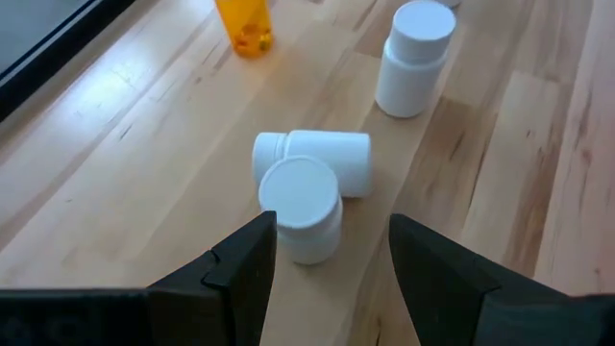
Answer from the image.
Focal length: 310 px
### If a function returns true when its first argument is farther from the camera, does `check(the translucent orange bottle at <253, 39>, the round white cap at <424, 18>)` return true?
Yes

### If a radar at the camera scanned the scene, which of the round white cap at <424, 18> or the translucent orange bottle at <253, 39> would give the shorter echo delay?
The round white cap

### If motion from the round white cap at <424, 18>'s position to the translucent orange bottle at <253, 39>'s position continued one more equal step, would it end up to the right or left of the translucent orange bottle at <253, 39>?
Left

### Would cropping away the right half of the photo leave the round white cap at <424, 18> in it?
No

